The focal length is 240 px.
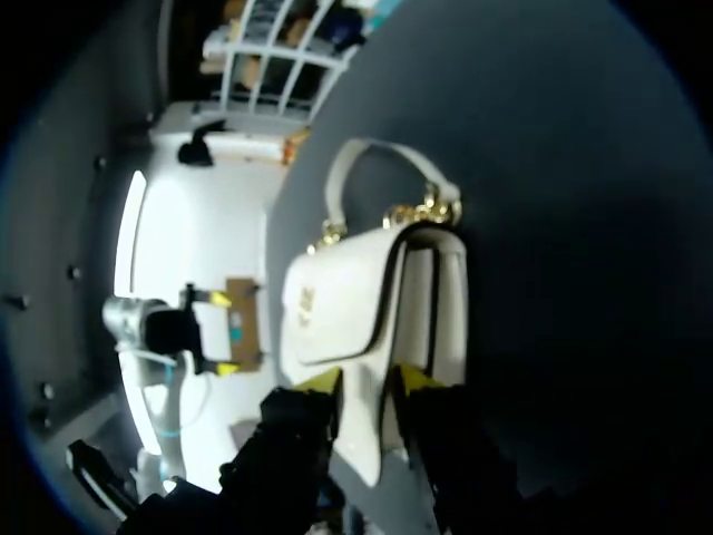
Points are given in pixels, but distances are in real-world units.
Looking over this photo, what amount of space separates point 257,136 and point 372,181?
10.697 feet

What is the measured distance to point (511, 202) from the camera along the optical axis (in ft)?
0.300

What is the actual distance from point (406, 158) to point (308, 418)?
0.170 meters

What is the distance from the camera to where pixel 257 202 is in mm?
2495

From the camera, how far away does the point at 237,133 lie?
2387mm

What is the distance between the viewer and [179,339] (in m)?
0.274

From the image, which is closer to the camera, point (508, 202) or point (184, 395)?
point (508, 202)

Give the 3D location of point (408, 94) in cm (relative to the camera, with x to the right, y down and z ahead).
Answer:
(3.4, -15.1, 15.2)

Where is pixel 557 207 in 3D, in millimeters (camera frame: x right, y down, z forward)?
(78, -28, 71)

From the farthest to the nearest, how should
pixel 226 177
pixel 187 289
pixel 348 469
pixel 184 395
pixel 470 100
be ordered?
pixel 226 177, pixel 184 395, pixel 187 289, pixel 348 469, pixel 470 100

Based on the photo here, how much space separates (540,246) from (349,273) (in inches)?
3.55

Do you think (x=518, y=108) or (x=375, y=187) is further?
(x=375, y=187)

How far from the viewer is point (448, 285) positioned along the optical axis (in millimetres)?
114

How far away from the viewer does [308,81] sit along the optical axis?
258.6cm

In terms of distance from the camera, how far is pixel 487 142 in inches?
3.89

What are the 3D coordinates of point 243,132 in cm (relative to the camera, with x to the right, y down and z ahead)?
(-169.5, -198.1, 247.7)

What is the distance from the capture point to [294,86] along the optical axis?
8.559 feet

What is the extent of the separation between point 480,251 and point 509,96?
8.9 cm

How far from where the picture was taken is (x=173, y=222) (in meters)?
1.928

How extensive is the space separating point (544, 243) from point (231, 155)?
3262mm

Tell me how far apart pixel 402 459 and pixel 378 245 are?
0.554ft

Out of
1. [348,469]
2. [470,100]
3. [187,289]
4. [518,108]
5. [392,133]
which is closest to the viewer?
[518,108]

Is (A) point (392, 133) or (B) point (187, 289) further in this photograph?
(B) point (187, 289)
